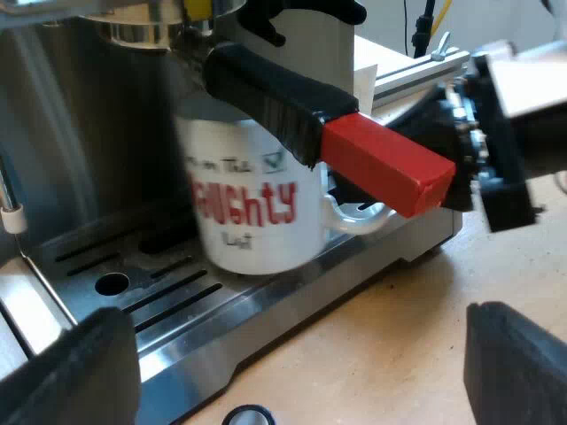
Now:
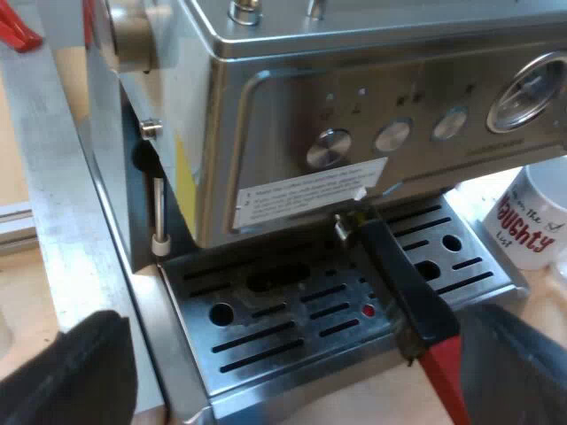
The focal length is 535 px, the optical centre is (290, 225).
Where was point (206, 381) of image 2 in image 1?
hidden
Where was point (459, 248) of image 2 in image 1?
hidden
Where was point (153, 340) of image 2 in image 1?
[26, 333]
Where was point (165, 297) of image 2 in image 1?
[36, 284]
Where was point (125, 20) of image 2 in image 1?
out of view
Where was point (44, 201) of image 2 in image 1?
out of view
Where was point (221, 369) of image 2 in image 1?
hidden
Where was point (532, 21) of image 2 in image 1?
out of view
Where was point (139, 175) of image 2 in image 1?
out of view
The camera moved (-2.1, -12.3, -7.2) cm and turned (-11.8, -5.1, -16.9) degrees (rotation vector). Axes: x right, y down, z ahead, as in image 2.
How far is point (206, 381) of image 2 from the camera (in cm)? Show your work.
Match in image 1: hidden, so can't triangulate
Depth by eye ≈ 35.9 cm
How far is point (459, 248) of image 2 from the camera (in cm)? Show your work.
Match in image 1: hidden, so can't triangulate
Depth by eye ≈ 47.8 cm
